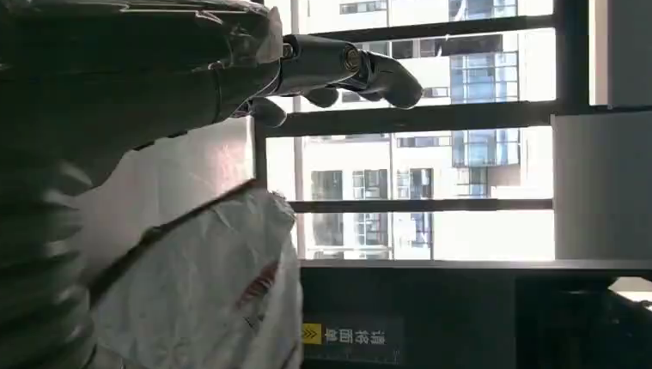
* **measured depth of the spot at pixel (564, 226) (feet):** 5
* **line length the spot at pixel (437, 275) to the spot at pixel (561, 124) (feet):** 5
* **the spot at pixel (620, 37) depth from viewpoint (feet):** 5
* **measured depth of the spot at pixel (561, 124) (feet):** 5
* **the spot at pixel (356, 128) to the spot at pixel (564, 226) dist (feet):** 3
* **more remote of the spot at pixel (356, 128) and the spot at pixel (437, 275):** spot at pixel (356, 128)
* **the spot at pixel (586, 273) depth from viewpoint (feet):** 1
